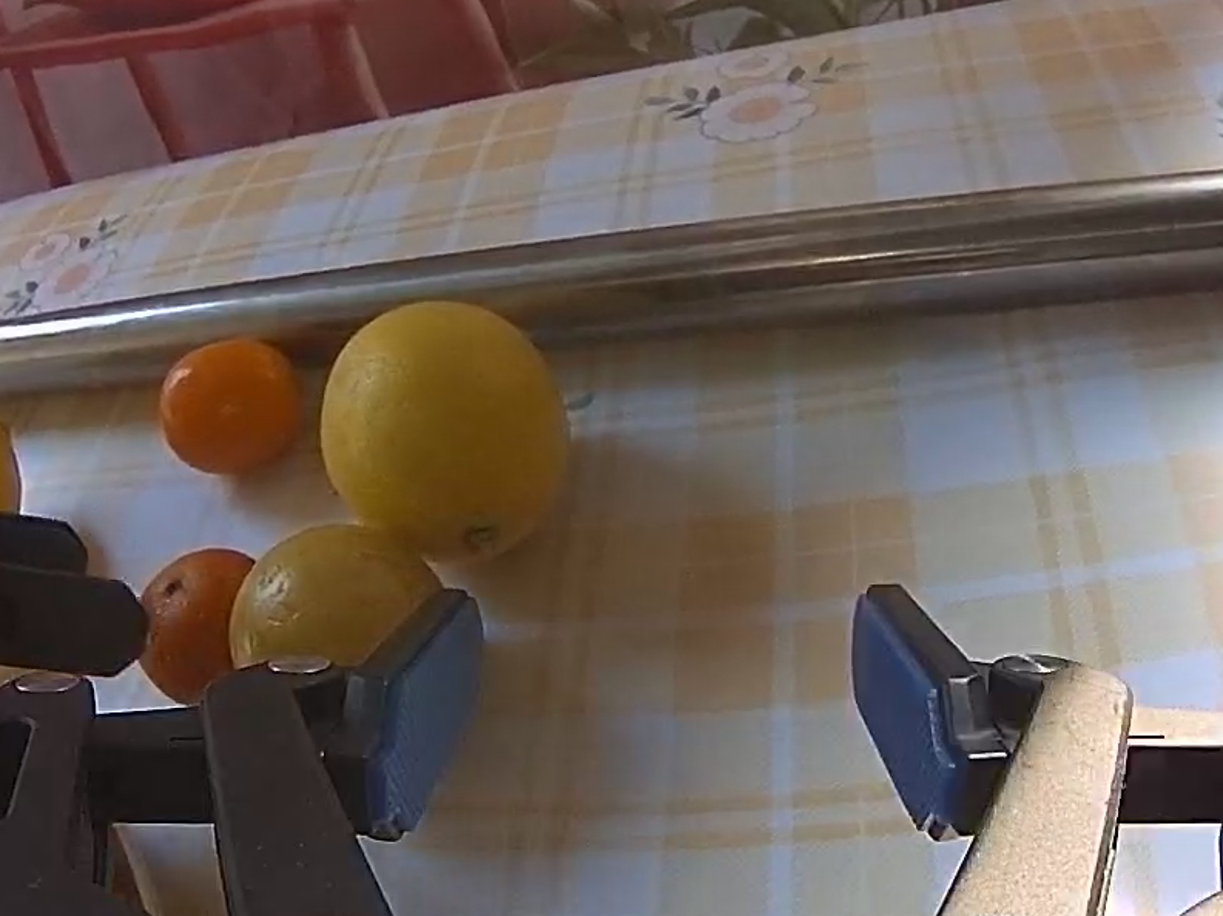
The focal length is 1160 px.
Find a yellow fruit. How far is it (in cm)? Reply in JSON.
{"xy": [441, 429], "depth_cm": 22.7}
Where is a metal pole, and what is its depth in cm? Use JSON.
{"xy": [1162, 233], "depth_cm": 25.2}
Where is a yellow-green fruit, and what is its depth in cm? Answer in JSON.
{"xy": [330, 588], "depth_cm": 20.8}
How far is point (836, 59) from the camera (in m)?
0.39
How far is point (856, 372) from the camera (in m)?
0.27
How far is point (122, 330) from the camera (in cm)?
32.1
